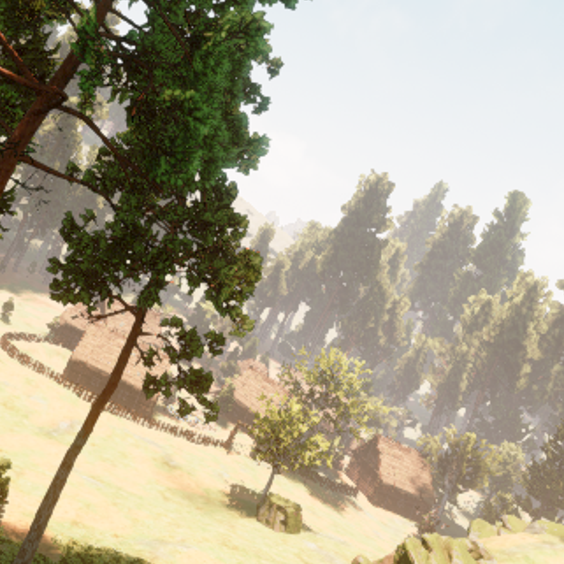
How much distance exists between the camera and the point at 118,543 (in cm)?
3759

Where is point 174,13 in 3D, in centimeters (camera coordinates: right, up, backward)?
(-422, 1068, -2052)

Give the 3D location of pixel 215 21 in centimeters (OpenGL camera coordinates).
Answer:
(-201, 788, -1590)

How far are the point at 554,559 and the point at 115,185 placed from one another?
33.4 meters

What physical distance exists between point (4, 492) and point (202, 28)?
29.3 metres

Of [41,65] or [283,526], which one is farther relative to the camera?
[283,526]

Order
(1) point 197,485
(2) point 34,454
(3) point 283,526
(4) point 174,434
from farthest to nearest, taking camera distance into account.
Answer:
1. (4) point 174,434
2. (1) point 197,485
3. (3) point 283,526
4. (2) point 34,454

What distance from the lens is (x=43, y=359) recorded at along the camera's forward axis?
247 ft

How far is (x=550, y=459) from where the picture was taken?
9356 centimetres

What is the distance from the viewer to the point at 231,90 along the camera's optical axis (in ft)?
76.6

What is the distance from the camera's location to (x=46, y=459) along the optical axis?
45864 millimetres

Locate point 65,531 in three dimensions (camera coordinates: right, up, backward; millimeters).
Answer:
(-13824, -15330, -36351)

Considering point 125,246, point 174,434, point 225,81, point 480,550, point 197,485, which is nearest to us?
point 225,81

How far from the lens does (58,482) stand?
2871 centimetres

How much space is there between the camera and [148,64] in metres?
19.4

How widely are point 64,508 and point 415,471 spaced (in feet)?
193

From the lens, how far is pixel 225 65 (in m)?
18.9

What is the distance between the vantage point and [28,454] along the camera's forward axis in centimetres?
4506

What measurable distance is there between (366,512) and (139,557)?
49003 millimetres

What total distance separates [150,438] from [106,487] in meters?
16.6

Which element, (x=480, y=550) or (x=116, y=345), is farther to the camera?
(x=116, y=345)

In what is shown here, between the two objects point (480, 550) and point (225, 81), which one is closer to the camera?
point (225, 81)

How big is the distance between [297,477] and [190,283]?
57587 mm
